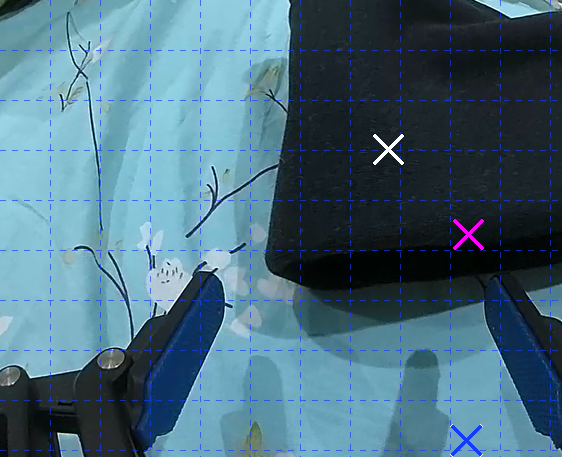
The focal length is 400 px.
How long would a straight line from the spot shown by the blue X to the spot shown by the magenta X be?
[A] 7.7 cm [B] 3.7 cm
[A]

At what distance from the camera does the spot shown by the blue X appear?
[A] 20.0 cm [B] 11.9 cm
[B]

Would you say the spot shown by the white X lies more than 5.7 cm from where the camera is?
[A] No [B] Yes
[B]

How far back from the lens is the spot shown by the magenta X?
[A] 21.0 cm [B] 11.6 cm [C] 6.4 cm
[B]

